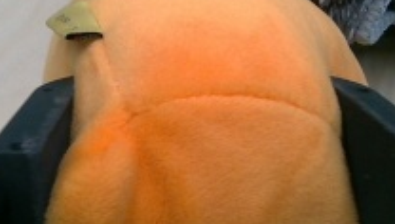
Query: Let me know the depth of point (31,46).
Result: 25.8 centimeters from the camera.
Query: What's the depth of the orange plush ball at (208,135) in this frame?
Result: The orange plush ball at (208,135) sits about 7.5 centimeters away.
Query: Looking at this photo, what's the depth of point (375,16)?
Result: Roughly 16.6 centimeters.
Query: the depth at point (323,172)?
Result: Approximately 8.1 centimeters.
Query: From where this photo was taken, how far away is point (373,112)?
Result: The depth is 8.2 centimeters.
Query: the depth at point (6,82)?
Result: Approximately 23.8 centimeters.
